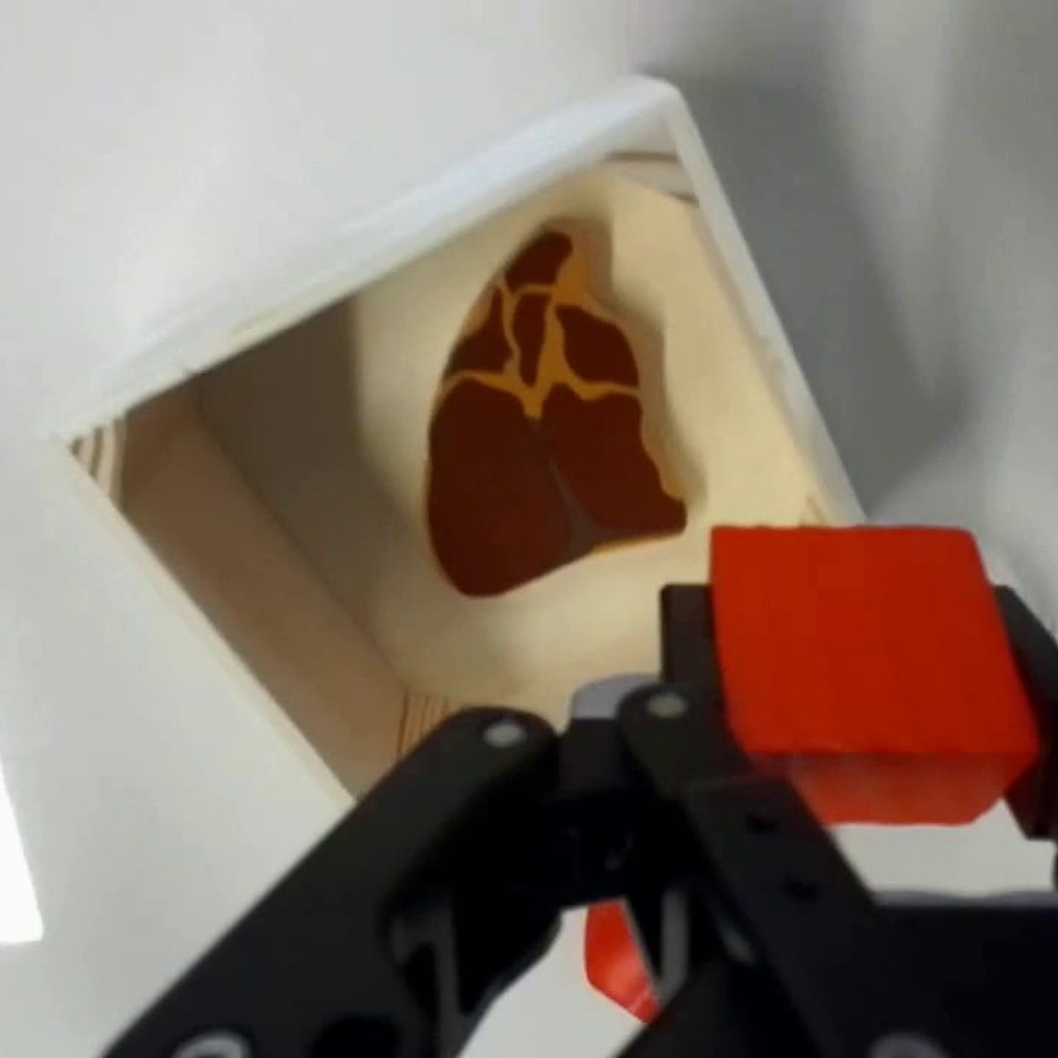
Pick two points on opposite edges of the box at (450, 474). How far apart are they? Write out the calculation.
Real span ~ 13.0 cm
Edge pixels: (187, 618), (768, 302)
Apparent span = sqrt((768 - 187)**2 + (618 - 302)**2) = 661 px
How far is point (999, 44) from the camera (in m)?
0.246
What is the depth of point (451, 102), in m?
0.236
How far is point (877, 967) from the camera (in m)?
0.077
